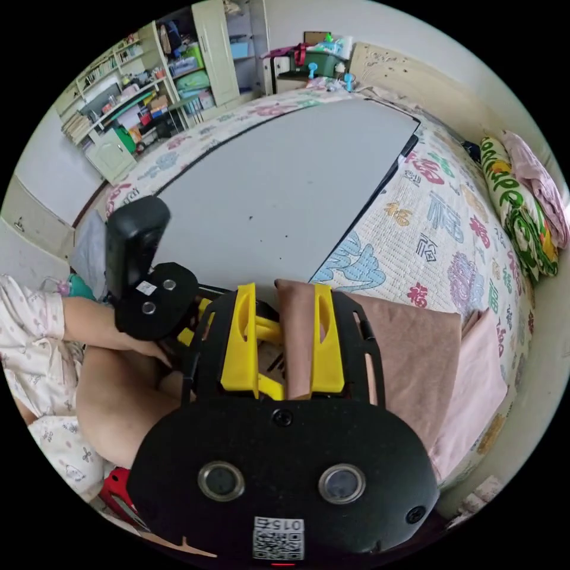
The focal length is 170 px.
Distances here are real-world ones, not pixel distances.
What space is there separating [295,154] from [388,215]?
0.904 feet

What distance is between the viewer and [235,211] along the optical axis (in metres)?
0.302

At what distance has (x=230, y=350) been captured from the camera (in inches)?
2.84

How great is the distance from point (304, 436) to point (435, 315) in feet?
0.989

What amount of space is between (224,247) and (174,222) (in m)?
0.157

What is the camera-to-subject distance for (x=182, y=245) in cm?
28.8

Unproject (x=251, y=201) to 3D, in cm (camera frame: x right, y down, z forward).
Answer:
(-6.8, -17.7, 30.5)

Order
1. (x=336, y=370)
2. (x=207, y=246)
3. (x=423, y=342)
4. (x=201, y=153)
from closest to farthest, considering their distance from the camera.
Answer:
(x=336, y=370) < (x=423, y=342) < (x=207, y=246) < (x=201, y=153)

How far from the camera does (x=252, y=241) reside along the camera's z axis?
282 mm

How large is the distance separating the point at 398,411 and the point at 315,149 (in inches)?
23.37

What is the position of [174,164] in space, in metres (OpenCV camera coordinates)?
(-0.380, -0.430, 0.404)

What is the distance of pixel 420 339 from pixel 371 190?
327 millimetres

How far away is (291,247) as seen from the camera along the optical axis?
10.80 inches

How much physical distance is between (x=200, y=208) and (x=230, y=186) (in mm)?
81

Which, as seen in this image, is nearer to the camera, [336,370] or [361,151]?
[336,370]

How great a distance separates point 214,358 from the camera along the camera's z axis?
69mm

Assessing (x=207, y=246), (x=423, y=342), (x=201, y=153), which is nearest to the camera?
(x=423, y=342)

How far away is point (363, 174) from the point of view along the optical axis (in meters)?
0.332

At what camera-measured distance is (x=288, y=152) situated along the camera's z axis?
0.351 m

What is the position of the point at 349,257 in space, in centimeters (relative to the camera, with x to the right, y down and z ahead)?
(11.4, -5.9, 28.4)

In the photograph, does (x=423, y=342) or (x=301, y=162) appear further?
(x=301, y=162)

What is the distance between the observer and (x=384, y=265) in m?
0.286
